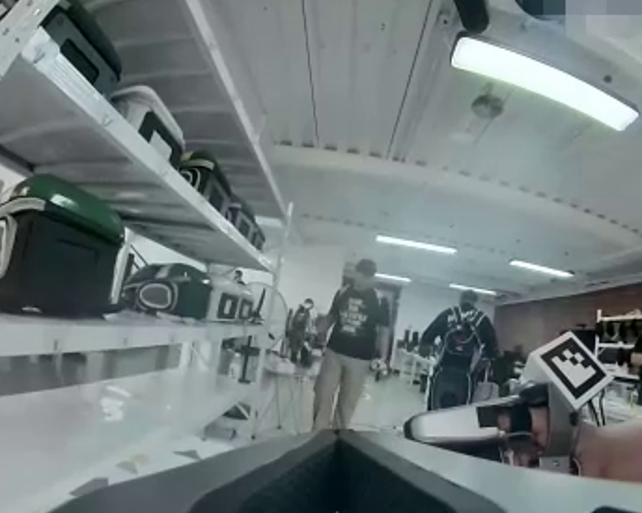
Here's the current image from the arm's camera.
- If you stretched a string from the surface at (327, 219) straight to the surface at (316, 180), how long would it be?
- Best guess: 4.2 ft.
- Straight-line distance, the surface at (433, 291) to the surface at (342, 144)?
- I get 10.6 ft.
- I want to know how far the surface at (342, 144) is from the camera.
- It's 9.4 ft away.
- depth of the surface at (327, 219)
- About 15.8 ft from the camera.
